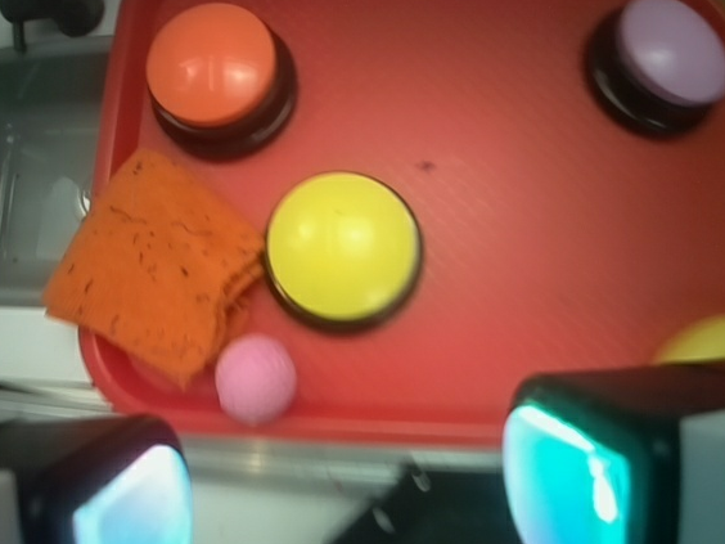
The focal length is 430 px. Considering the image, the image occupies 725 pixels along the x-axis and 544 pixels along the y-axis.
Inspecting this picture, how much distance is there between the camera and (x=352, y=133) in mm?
242

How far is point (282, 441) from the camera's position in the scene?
0.22 meters

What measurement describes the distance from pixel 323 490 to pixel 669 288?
0.22 meters

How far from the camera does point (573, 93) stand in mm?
246

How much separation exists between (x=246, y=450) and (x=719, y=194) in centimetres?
30.5

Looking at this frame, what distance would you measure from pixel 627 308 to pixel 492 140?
118mm

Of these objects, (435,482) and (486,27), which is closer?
(435,482)

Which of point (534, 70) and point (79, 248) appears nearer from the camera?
point (79, 248)

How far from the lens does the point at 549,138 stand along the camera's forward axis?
241 millimetres

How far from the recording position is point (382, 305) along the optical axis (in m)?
0.20

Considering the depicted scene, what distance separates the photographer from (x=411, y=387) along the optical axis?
0.22m

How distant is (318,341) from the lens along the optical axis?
0.23 metres

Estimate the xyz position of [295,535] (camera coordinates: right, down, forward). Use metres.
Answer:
(-0.035, 0.138, 0.212)

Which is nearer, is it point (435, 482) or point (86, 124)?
point (435, 482)

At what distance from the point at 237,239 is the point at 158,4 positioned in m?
0.17

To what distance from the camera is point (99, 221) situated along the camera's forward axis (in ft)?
0.68

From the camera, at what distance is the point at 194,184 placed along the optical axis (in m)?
0.22

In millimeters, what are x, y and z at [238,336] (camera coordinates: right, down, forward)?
(-67, 34, 225)

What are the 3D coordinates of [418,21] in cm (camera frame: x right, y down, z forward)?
(3.3, -15.0, 25.3)

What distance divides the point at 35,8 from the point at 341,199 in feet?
0.75

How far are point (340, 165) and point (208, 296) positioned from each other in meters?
0.10
